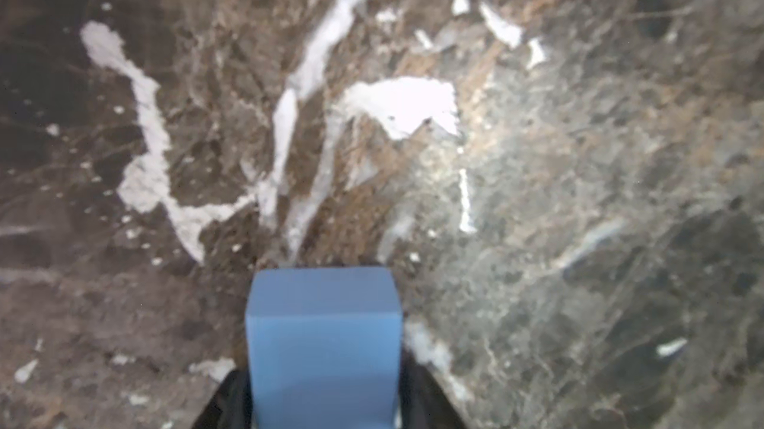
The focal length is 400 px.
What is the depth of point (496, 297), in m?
0.09
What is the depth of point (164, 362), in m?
0.09
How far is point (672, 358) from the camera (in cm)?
9.8
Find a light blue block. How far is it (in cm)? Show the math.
Position in the image: (322, 316)
Opposite edges: (252, 392), (397, 392)
Size in the image = 397 - 252 = 145 px
Real size ≈ 2.8 cm
Depth = focal length × real size / size in the image = 400 × 2.8 / 145 = 7.7 cm
